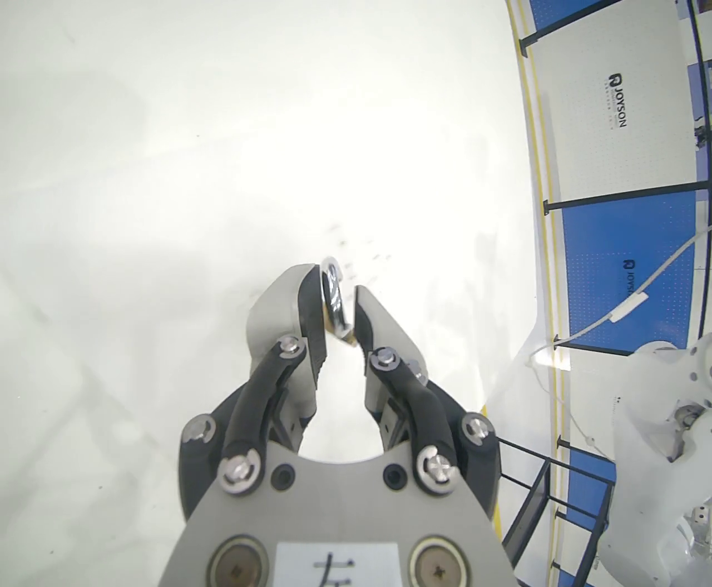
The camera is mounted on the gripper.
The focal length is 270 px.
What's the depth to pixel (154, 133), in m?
About 0.122 meters.

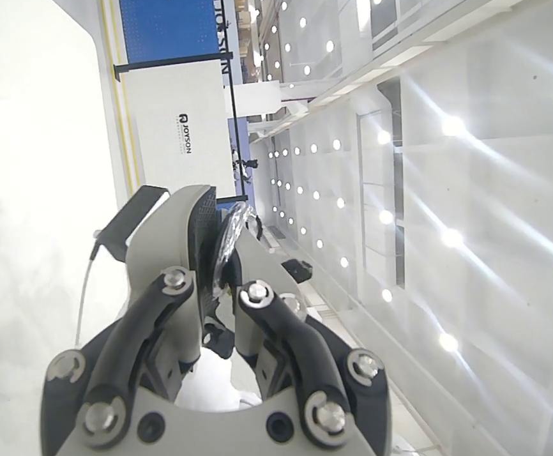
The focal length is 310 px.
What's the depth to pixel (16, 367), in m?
About 0.285 meters.

